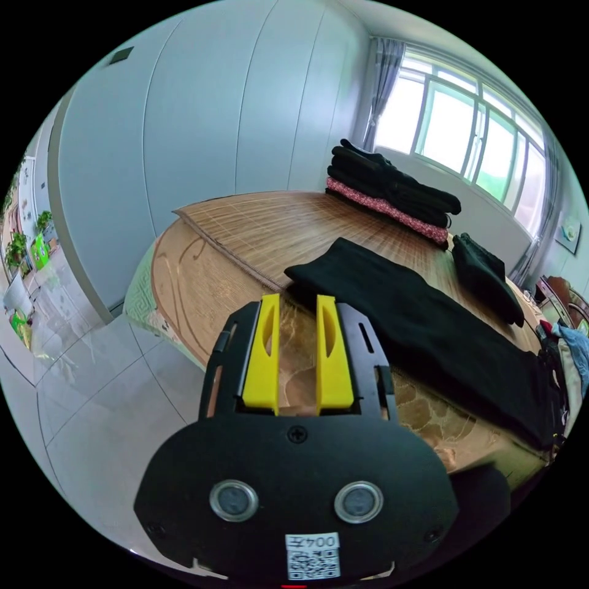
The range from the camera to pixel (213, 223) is 17 inches.
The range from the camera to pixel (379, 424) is 2 inches.
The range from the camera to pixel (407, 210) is 32 inches.
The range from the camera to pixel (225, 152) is 45 inches.
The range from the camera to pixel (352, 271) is 15 inches.
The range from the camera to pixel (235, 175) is 55 inches.
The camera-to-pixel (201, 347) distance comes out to 14 inches.
